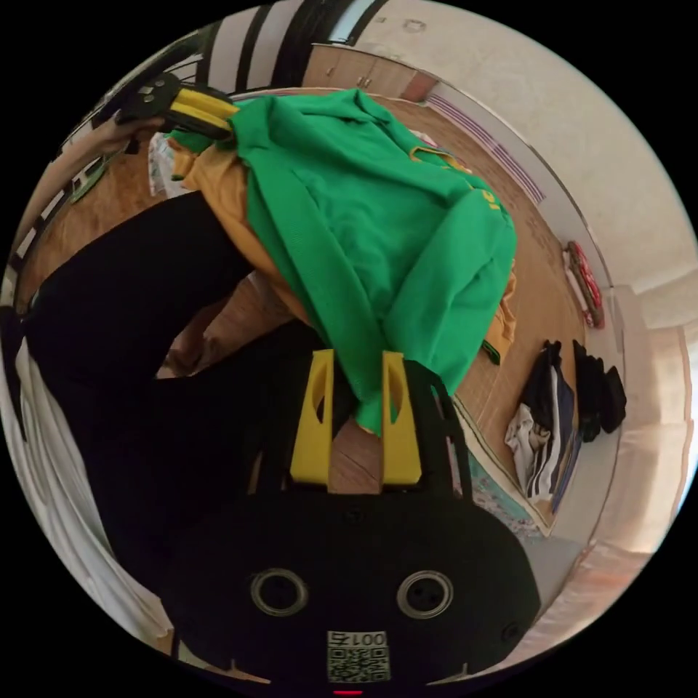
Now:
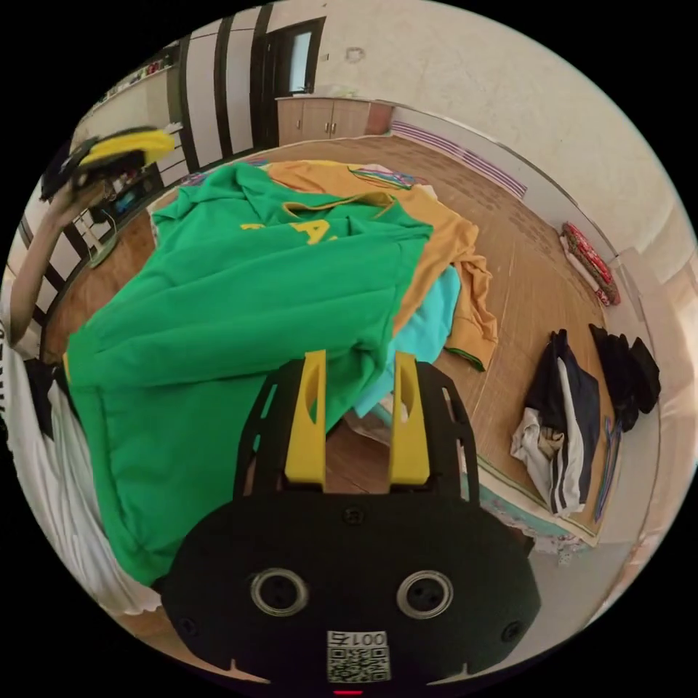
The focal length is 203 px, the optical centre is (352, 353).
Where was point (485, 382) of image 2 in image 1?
[497, 375]
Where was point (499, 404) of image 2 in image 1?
[503, 396]
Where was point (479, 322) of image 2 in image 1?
[503, 320]
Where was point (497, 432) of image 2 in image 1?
[499, 420]
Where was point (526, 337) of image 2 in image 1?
[527, 340]
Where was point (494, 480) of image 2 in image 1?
[489, 461]
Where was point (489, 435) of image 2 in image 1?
[493, 422]
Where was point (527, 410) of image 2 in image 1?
[522, 406]
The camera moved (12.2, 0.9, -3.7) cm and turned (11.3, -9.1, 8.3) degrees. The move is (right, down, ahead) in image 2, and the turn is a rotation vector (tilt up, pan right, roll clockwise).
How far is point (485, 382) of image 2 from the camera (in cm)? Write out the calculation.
In image 1: (497, 375)
Lens distortion: too large to triangulate
Estimated depth ≈ 35.4 cm
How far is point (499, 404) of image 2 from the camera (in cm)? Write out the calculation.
In image 1: (503, 396)
Lens distortion: too large to triangulate
Estimated depth ≈ 34.3 cm
